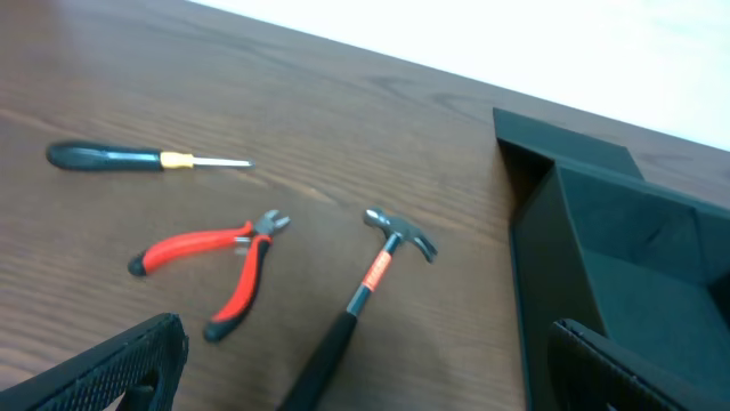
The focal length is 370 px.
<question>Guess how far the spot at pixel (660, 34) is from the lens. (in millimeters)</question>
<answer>512 mm</answer>
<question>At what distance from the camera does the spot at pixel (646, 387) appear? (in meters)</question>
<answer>0.063 m</answer>
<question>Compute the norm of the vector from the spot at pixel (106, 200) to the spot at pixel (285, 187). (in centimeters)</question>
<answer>13.4 cm</answer>
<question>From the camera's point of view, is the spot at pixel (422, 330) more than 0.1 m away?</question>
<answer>yes</answer>
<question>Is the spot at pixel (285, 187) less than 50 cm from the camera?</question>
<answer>yes</answer>
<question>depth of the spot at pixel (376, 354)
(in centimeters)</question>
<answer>23.7 cm</answer>
